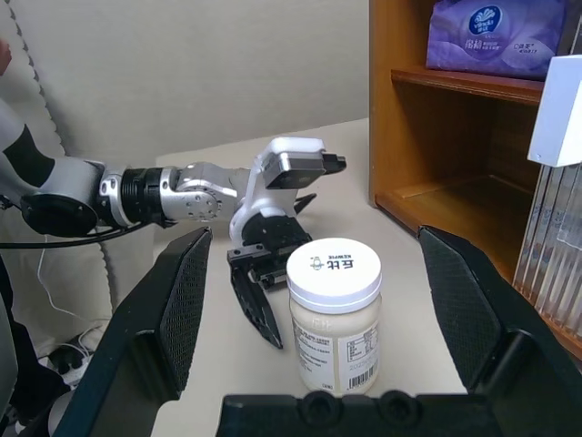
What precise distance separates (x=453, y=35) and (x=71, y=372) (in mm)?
1366

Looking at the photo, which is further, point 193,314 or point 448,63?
point 448,63

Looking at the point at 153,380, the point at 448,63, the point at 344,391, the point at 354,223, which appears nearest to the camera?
the point at 153,380

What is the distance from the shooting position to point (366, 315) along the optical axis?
0.700 ft

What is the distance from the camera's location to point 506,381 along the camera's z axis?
0.226ft

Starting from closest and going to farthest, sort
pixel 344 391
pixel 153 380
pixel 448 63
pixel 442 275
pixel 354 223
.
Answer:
pixel 153 380 → pixel 442 275 → pixel 344 391 → pixel 448 63 → pixel 354 223

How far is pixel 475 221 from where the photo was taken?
0.387 meters

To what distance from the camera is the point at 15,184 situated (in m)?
0.323

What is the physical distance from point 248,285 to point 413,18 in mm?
321

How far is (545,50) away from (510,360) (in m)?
0.293

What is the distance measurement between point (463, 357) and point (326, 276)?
139 mm

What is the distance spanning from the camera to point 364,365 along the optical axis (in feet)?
0.754

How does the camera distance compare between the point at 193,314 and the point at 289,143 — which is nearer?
the point at 193,314

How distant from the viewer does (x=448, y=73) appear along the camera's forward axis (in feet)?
1.090

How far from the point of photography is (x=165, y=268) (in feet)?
0.271

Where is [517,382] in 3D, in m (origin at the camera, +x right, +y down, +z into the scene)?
(0.044, 0.031, 0.067)

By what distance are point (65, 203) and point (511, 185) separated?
51.4 centimetres

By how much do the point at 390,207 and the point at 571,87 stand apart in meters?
0.246

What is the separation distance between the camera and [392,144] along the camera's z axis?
0.425 metres

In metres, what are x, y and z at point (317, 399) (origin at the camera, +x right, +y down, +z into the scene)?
(0.006, 0.031, 0.062)

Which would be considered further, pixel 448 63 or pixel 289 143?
pixel 448 63

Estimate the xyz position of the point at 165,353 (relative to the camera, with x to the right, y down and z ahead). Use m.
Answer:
(-0.024, 0.027, 0.070)

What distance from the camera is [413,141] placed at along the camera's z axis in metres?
0.432
